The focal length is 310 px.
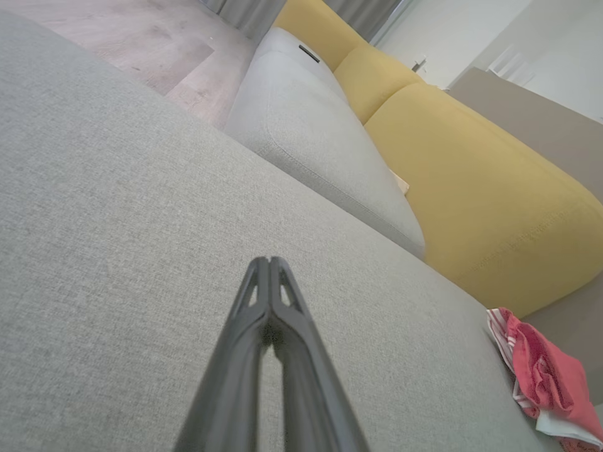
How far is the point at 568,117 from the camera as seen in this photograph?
116.8 cm

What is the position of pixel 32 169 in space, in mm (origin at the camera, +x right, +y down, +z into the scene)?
(-169, -36, 173)

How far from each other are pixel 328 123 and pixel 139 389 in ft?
2.766

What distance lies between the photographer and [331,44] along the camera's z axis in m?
2.601

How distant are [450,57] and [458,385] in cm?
215.5

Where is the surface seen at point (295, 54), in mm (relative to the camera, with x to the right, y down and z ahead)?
(-33, -876, 1597)

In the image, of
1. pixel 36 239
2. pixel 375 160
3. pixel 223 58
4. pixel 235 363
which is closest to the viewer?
pixel 235 363

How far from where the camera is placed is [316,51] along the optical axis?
8.640 ft

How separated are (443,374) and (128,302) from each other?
1.035ft

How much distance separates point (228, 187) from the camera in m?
0.303

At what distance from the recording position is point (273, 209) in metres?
0.327

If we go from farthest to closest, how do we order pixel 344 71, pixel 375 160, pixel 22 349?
pixel 344 71, pixel 375 160, pixel 22 349

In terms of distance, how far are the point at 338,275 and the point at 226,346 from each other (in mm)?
261

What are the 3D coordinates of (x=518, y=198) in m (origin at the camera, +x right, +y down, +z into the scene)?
(0.522, -0.067, 0.792)

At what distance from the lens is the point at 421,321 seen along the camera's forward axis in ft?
1.229

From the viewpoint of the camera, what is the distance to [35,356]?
4.68 inches

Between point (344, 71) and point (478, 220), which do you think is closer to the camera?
point (478, 220)

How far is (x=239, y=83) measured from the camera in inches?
76.68

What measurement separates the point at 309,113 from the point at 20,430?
85.9 cm

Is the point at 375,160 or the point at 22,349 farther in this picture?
the point at 375,160

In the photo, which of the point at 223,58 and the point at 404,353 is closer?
the point at 404,353

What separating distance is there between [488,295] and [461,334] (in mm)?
483

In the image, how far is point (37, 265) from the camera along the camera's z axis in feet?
0.464
